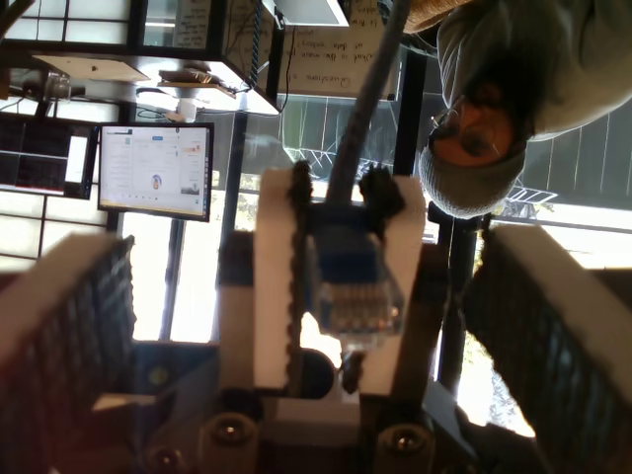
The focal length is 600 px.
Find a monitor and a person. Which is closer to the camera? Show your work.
Monitor: pixel (157, 171), depth ≈ 209.5 cm
Person: pixel (493, 90), depth ≈ 115.2 cm
Depths: 115.2 < 209.5
Answer: person
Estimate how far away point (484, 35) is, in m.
1.266
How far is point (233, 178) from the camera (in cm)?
255.3
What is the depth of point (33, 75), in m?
2.070
